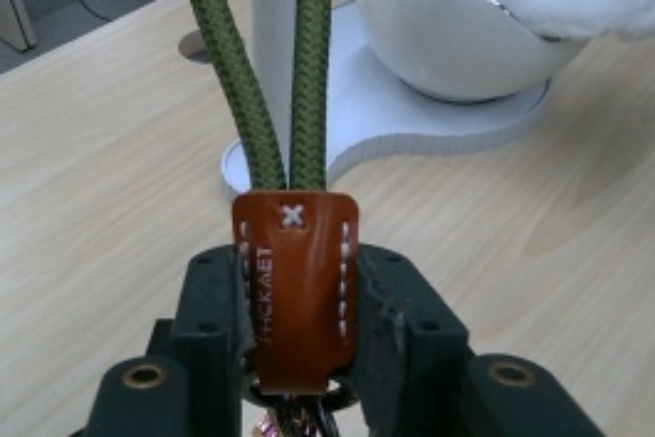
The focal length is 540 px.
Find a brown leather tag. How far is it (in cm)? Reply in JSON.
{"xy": [292, 223], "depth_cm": 8.6}
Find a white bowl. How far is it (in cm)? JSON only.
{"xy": [451, 40], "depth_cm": 26.8}
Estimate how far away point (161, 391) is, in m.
0.07
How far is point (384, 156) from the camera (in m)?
0.31
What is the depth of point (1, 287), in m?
0.27
